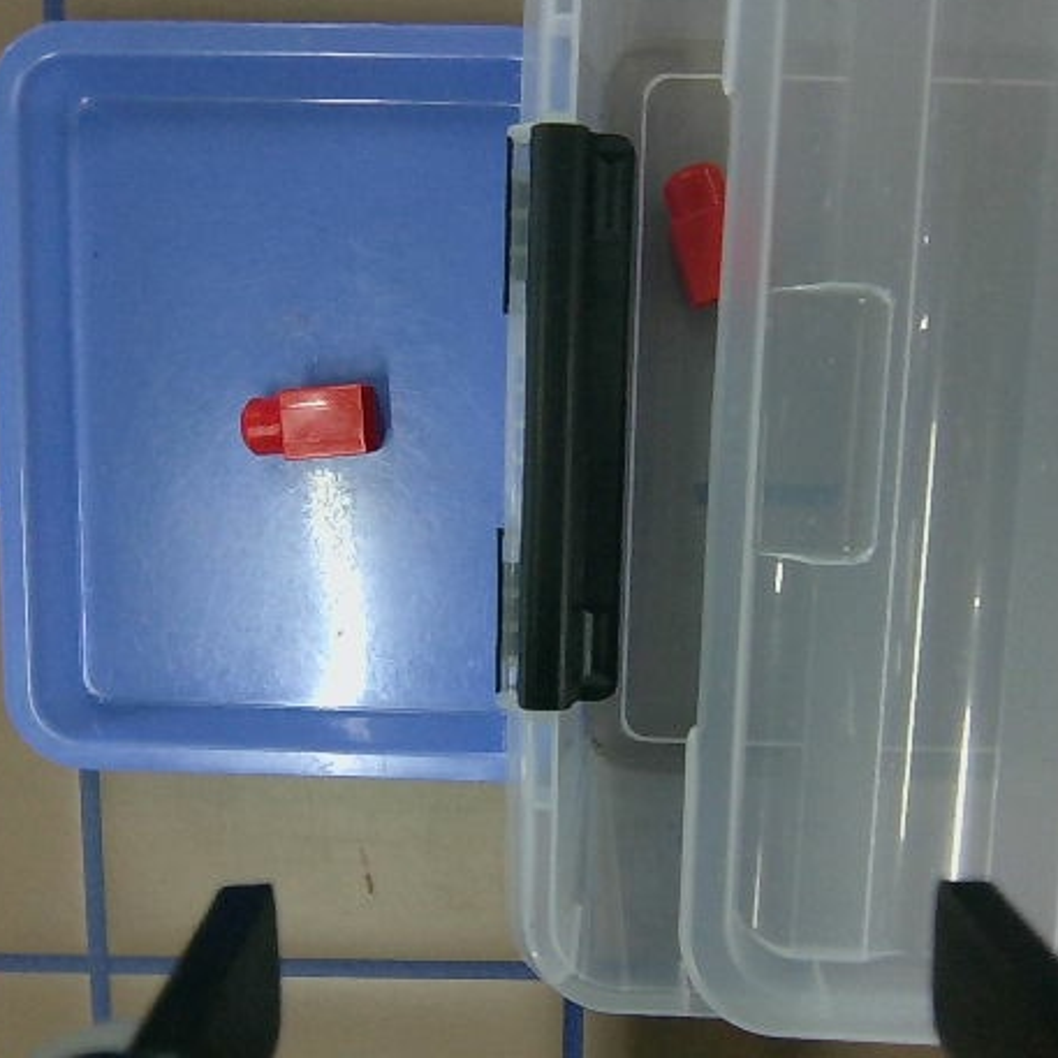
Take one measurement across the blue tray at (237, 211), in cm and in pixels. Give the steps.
Physical size ≈ 32.8 cm
Opposite edges: (242, 769), (255, 26)
Size in pixels = sqrt((255 - 242)^2 + (769 - 26)^2) = 743 px
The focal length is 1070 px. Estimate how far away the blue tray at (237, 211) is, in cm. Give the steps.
Distance from the camera = focal length * physical size / size in pixels = 1070 * 32.8 / 743 = 47.2 cm
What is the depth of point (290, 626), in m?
0.511
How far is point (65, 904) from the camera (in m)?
0.534
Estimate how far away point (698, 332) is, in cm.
48.7
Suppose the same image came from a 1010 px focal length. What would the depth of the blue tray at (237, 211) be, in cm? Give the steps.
Distance from the camera = focal length * physical size / size in pixels = 1010 * 32.8 / 743 = 44.6 cm
